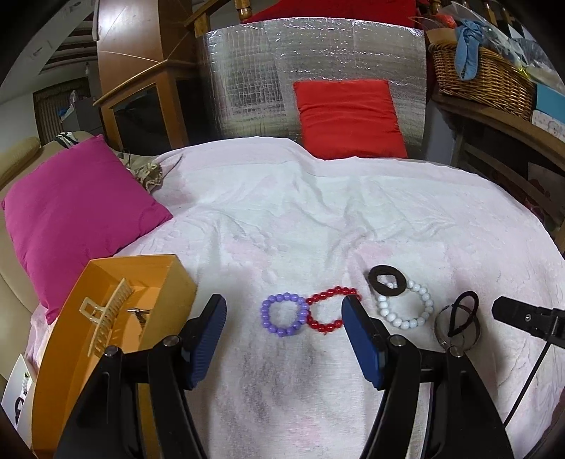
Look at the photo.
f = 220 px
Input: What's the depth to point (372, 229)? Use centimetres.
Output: 30.1 cm
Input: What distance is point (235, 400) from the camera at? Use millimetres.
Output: 151 mm
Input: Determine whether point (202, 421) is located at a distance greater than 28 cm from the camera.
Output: no
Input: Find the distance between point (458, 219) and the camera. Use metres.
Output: 0.295 m
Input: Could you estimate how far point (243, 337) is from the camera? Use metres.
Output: 0.204 m
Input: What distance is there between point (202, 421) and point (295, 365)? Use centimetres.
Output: 10.4 cm
